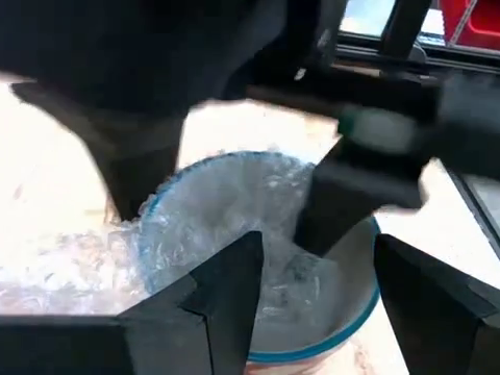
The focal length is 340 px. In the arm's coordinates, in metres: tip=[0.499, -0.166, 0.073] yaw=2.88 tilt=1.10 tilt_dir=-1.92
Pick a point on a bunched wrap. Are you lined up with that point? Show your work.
Bunched wrap: pixel (278, 250)
Going straight down, the gripper lands at: (321, 249)
Gap right in the picture ≈ -0.013 m
Gap up in the picture ≈ 0.003 m
Picture right, in the arm's axes = (cos(yaw), sin(yaw)) = (cos(2.88), sin(2.88)) = (-0.966, 0.259)
Picture up, in the arm's axes = (-sin(yaw), cos(yaw)) = (-0.259, -0.966)
Move = gap right * picture right + gap up * picture up = -0.013 * (-0.966, 0.259) + 0.003 * (-0.259, -0.966) = (0.012, -0.006) m
New position = tip + move = (0.499, -0.166) + (0.012, -0.006) = (0.511, -0.172) m
Distance to move = sqrt(0.012^2 + (-0.006)^2) = 0.013 m
Lined up (within 0.02 m)? 0.013 < 0.02, so yes
